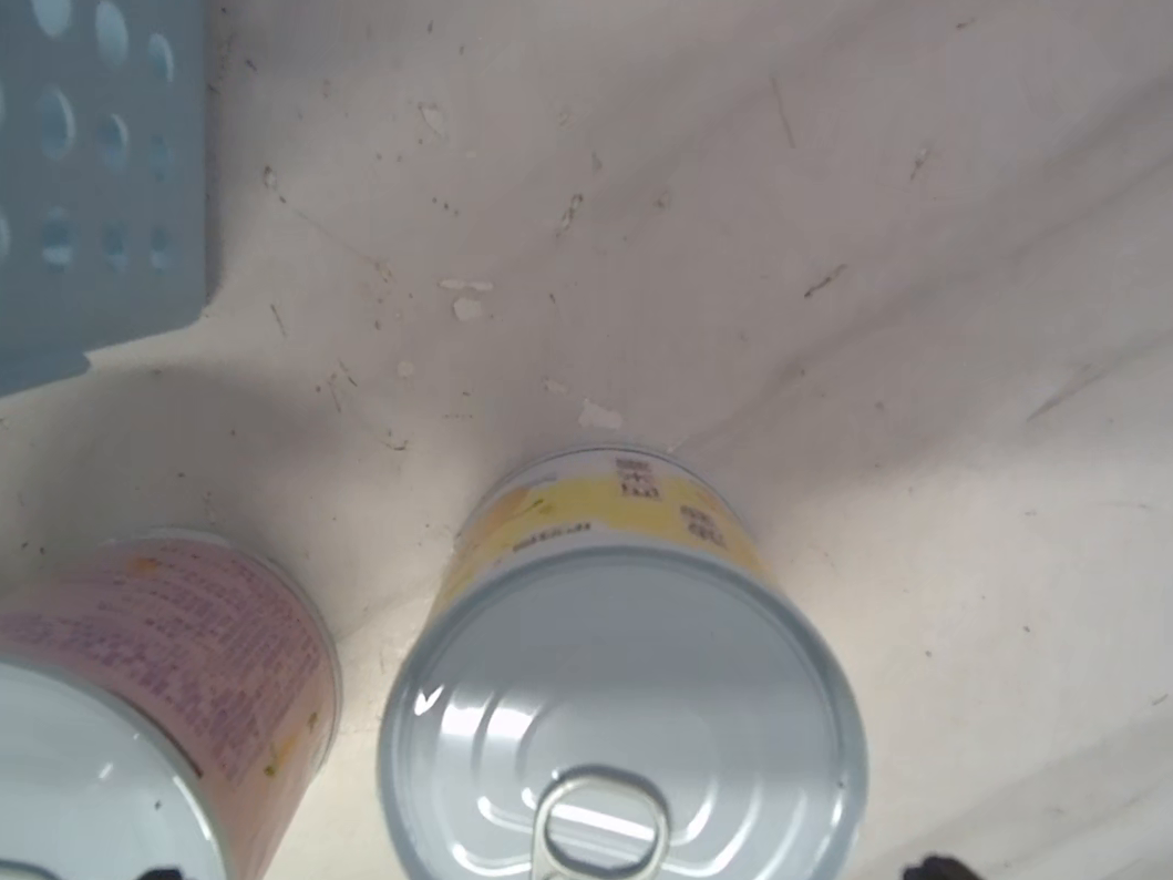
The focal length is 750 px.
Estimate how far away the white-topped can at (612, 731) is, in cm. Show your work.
Physical size ≈ 7.3 cm
Endpoints: (407, 872), (793, 608)
Apparent size = √((793 − 407)² + (872 − 608)²) = 468 px
Distance from the camera = focal length × physical size ÷ apparent size = 750 × 7.3 ÷ 468 = 11.7 cm
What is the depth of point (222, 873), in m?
0.12
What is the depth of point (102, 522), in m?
0.17
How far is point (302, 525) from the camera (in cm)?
17.3
